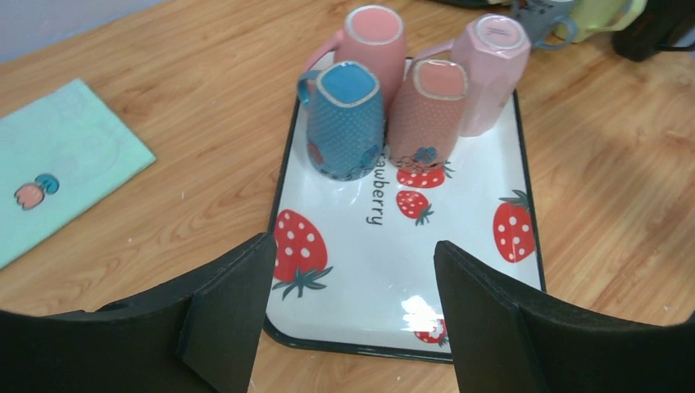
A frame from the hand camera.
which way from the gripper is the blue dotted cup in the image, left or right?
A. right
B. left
B
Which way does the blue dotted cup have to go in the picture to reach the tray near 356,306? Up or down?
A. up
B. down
B
